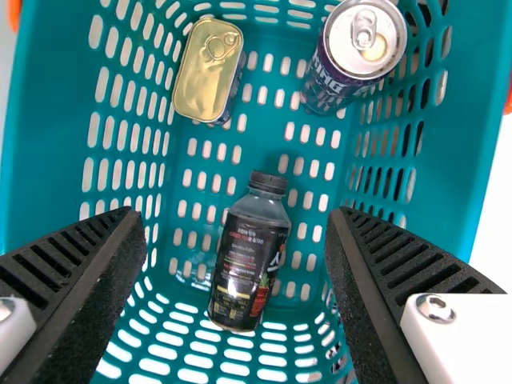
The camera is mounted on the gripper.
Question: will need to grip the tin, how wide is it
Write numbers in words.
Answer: Two inches.

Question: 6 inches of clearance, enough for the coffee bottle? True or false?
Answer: True.

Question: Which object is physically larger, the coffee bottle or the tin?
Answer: The coffee bottle.

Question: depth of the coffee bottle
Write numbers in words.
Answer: Twelve inches.

